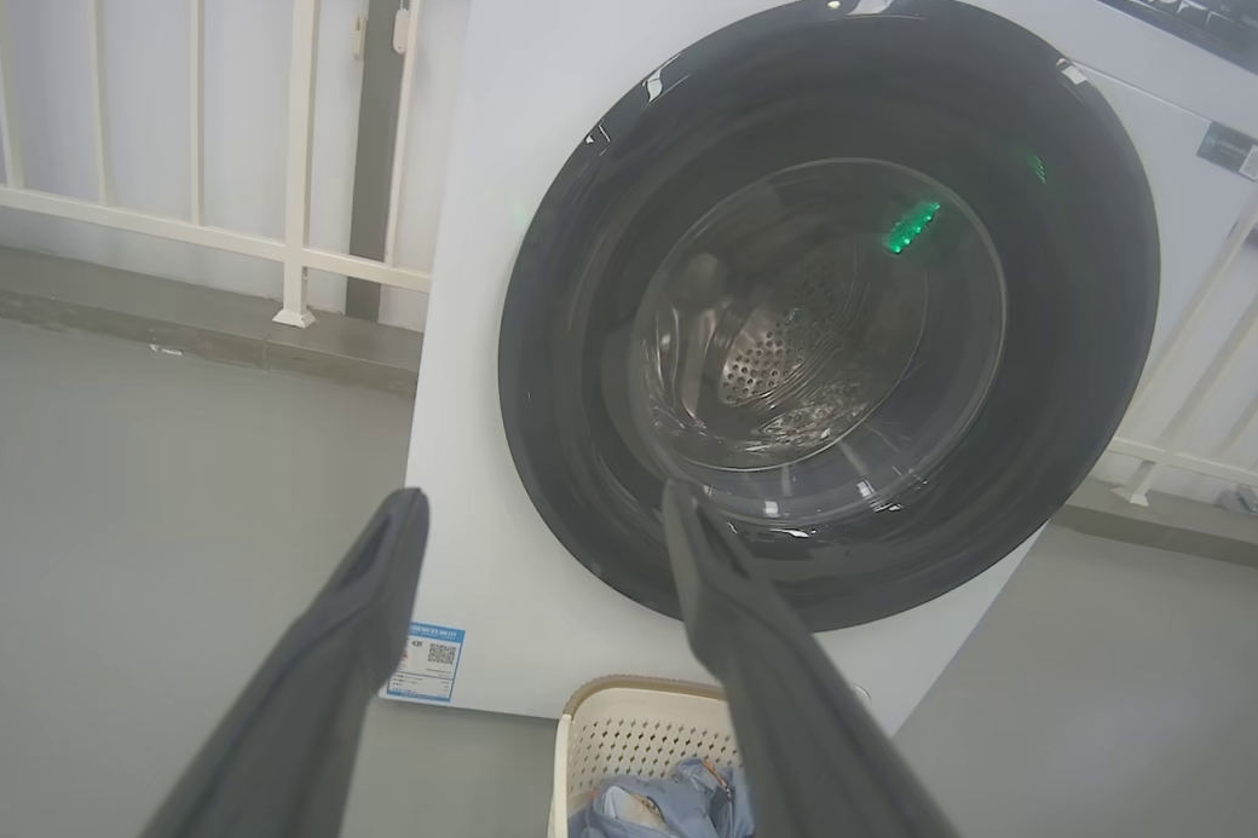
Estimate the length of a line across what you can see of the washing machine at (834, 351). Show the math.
Actual span: about 51.7 cm
Edge pixels: (431, 297), (1132, 391)
Span in the image = sqrt((1132 - 431)^2 + (391 - 297)^2) = 707 px
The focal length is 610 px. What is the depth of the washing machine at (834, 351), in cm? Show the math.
Distance = focal length * actual span / span in the image = 610 * 51.7 / 707 = 44.6 cm
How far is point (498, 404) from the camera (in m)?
0.464
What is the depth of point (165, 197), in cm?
113.4
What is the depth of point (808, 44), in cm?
33.4
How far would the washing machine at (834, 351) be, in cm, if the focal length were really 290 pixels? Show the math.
Distance = focal length * actual span / span in the image = 290 * 51.7 / 707 = 21.2 cm
